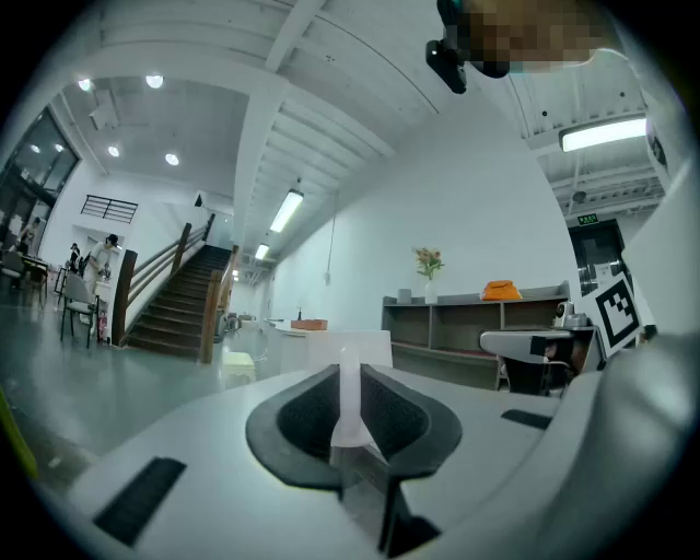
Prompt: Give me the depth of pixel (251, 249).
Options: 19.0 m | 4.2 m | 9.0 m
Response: 4.2 m

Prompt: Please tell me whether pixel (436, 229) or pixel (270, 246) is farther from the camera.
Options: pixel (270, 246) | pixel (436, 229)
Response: pixel (270, 246)

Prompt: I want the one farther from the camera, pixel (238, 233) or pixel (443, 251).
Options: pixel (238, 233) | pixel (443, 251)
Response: pixel (238, 233)

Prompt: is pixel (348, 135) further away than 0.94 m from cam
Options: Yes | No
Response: Yes

